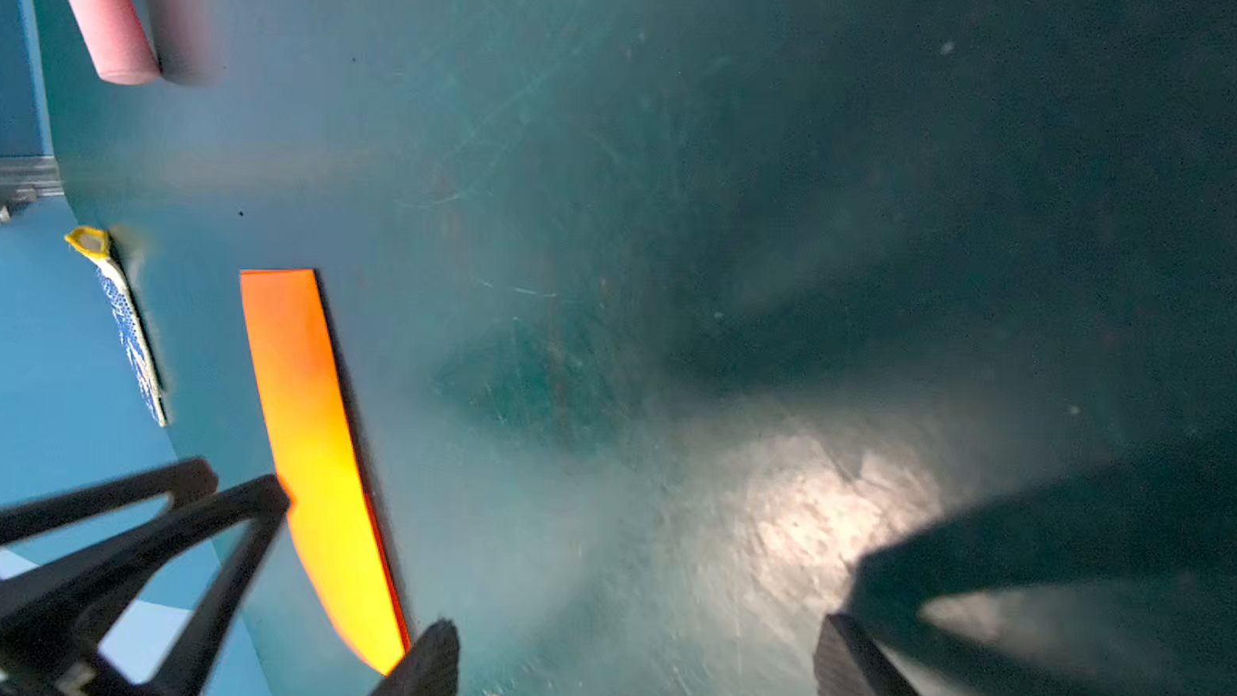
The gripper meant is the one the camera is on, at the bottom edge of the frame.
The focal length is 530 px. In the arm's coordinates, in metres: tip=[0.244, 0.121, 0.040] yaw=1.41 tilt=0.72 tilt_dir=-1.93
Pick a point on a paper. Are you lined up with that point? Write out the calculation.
Paper: pixel (321, 467)
Going straight down, the gripper lands at: (711, 555)
Error right in the picture ≈ -0.228 m
Error up in the picture ≈ -0.065 m, ignoring height (the point only appears above the landing spot because of the viewpoint)
Picture right, in the arm's axes = (cos(yaw), sin(yaw)) = (cos(1.41), sin(1.41)) = (0.160, 0.987)
Picture up, in the arm's axes = (-sin(yaw), cos(yaw)) = (-0.987, 0.160)
Move = error right × picture right + error up × picture up = -0.228 × (0.160, 0.987) + (-0.065) × (-0.987, 0.160) = (0.028, -0.235) m
Target = tip + move = (0.244, 0.121) + (0.028, -0.235) = (0.272, -0.114) m
Distance to move = √(0.028² + (-0.235)²) = 0.237 m
Lined up (within 0.02 m)? 0.237 ≥ 0.02, so no
